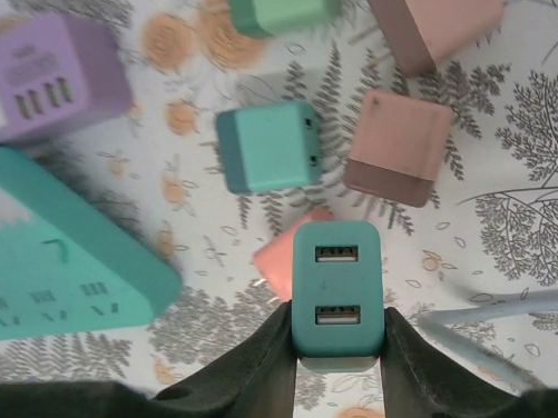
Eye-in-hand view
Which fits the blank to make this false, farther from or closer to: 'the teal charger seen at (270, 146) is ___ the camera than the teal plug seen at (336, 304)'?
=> Closer to
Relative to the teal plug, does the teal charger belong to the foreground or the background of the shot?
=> The background
